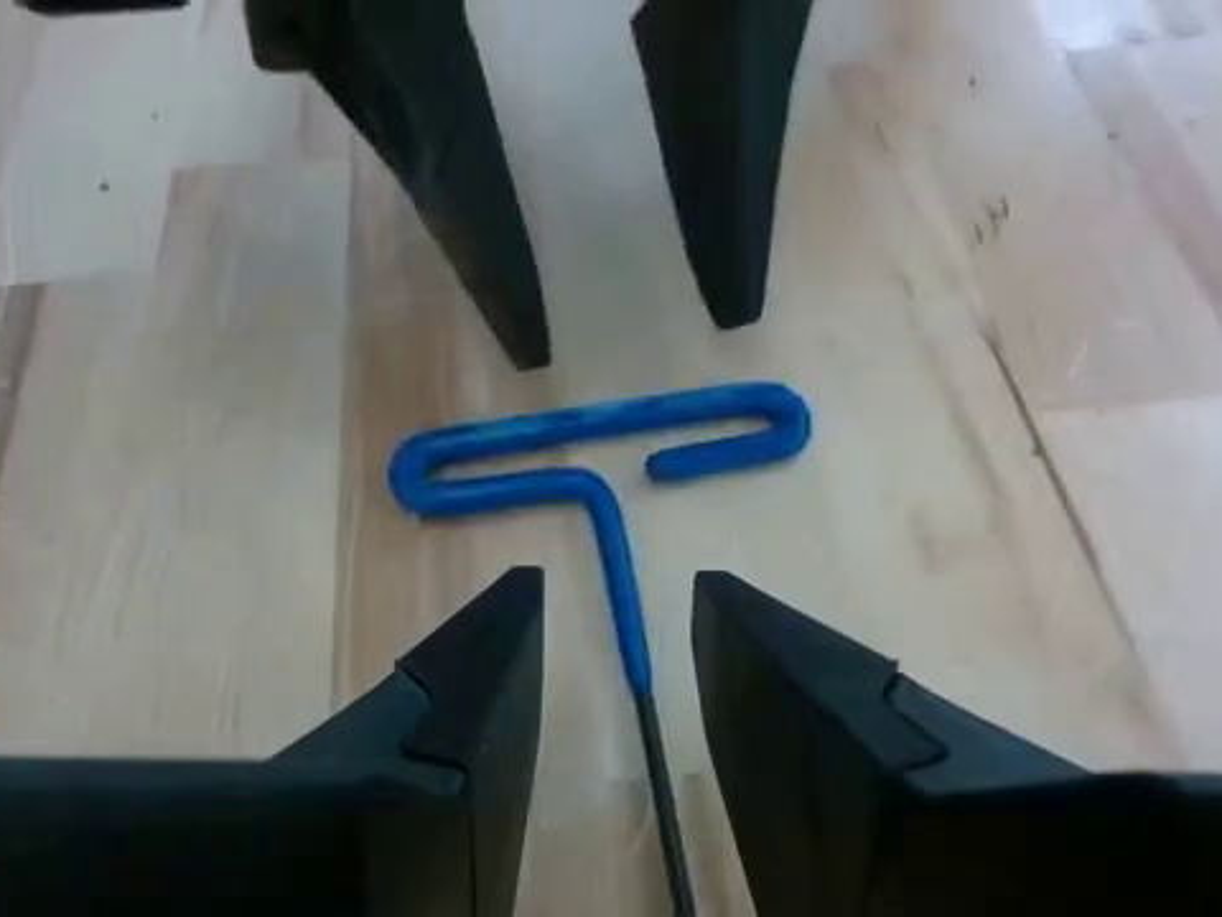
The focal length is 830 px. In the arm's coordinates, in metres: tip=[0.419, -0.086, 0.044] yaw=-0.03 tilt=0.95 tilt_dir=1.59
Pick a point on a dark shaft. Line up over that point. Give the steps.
Dark shaft: pixel (665, 801)
Spot straight below the gripper: (619, 692)
Gap right in the image ≈ 0.007 m
Gap up in the image ≈ -0.017 m
Image right, in the arm's axes = (cos(yaw), sin(yaw)) = (cos(-0.03), sin(-0.03)) = (1.000, -0.030)
Image up, in the arm's axes = (-sin(yaw), cos(yaw)) = (0.030, 1.000)
Move = gap right × image right + gap up × image up = 0.007 × (1.000, -0.030) + (-0.017) × (0.030, 1.000) = (0.006, -0.017) m
Target = tip + move = (0.419, -0.086) + (0.006, -0.017) = (0.425, -0.103) m
Distance to move = √(0.006² + (-0.017)²) = 0.018 m
Lined up to begin with (within 0.02 m)? 0.018 < 0.02, so yes
